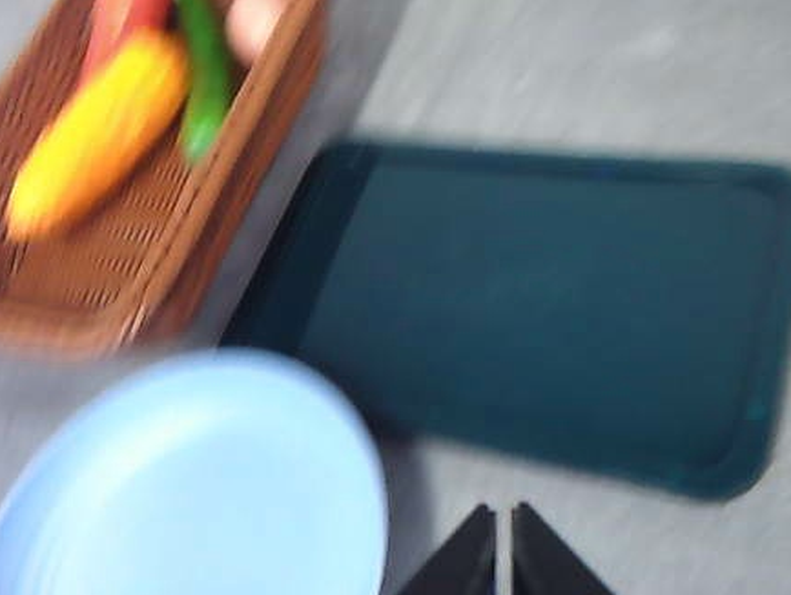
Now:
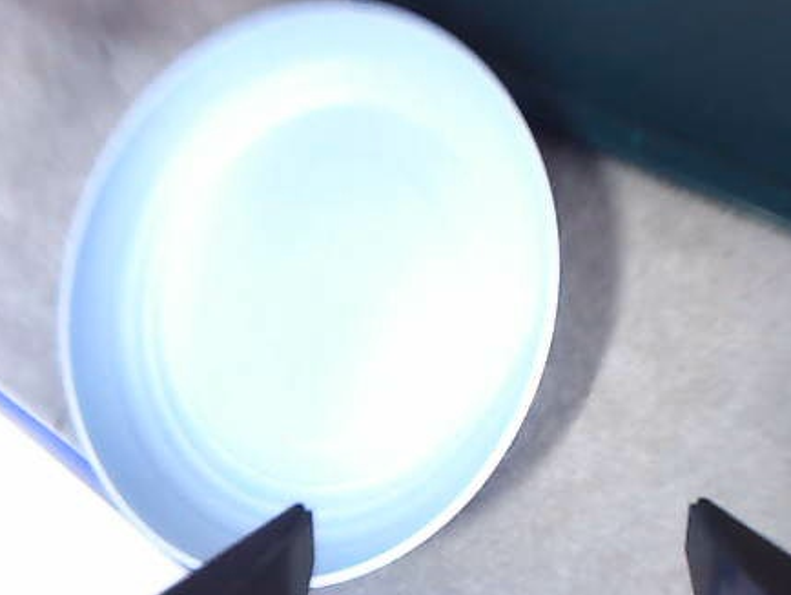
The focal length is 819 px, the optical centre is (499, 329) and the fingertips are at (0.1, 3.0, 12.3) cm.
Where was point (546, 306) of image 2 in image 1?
[377, 551]
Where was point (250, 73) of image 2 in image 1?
[135, 413]
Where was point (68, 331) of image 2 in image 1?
out of view
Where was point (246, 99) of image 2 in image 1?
[130, 435]
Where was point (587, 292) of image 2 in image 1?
[408, 535]
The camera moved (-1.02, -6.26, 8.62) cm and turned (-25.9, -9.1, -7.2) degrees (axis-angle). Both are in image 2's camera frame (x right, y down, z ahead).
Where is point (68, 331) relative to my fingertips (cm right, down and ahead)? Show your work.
In image 1: out of view, so can't triangulate
Depth by eye ≈ 31.1 cm
Right of the camera ≈ -16.2 cm
Down from the camera ≈ 0.1 cm
Offset = (right, down, depth) − fingertips = (-16.2, 0.1, 31.1) − (0.1, 3.0, 12.3) = (-16.3, -2.9, 18.8) cm
Between the fingers? no
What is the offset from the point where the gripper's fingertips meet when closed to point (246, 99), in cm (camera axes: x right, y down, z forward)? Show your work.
In image 1: (130, 435)
Lens distortion: small
With the camera's turn undone = (130, 435) rotated by (25.9, 9.1, 7.2) degrees = (276, 19)
Shift in y = 19 − 99 = -80 px
Pixels from centre = 19 − 329 = -310 px
Depth = (focal length × move down − pixels from centre × move ahead) / shift = (819 × (-6.26) − (-310) × 8.62) / (-80) = (-5126.94 − (-2672.2)) / (-80) = -2454.74 / (-80) = 30.7 cm
Right of the camera = (x − centre x) × depth / focal length = (246 − 499) × 30.7 / 819 = -9.5 cm
Down from the camera = (y − centre y) × depth / focal length = (99 − 329) × 30.7 / 819 = -8.6 cm
Offset = (right, down, depth) − fingertips = (-9.5, -8.6, 30.7) − (0.1, 3.0, 12.3) = (-9.6, -11.6, 18.4) cm
Between the fingers? no
